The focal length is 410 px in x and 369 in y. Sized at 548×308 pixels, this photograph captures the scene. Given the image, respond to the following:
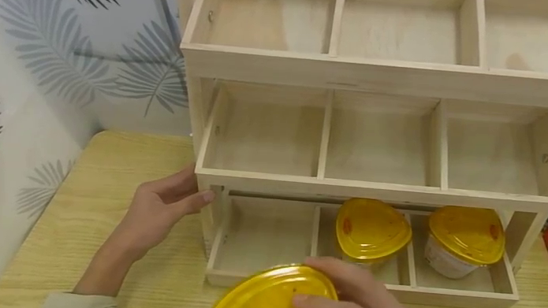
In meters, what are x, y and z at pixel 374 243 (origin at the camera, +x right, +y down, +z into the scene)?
(0.122, 0.121, 0.483)

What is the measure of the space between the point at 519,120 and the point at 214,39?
1.232ft

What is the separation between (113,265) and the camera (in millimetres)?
463

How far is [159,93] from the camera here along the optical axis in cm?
67.1

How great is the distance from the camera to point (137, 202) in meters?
0.507

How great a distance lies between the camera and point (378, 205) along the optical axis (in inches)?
19.78

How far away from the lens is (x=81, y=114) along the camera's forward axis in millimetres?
736

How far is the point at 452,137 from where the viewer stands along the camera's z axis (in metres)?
0.466

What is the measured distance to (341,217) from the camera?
51.0cm

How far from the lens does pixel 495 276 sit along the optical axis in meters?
0.534

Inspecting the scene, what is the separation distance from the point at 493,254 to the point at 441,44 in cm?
28.1

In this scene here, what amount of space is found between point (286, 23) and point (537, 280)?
50.7 cm

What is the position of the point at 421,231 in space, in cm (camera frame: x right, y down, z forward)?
(21.4, 12.5, 56.9)

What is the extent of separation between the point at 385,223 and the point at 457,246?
0.093 metres

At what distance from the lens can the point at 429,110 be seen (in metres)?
0.479

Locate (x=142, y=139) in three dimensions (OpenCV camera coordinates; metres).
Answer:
(-0.235, -0.029, 0.769)

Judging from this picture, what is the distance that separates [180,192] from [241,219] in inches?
5.71
